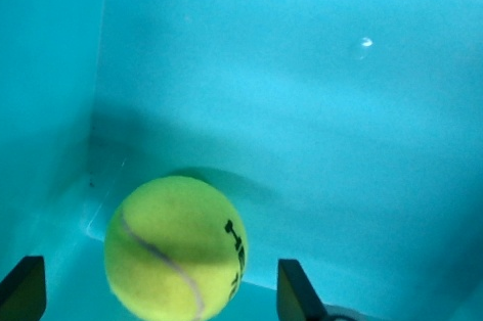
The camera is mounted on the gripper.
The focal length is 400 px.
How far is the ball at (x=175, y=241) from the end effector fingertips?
The gap from the gripper tips to the ball at (x=175, y=241) is around 12 millimetres.

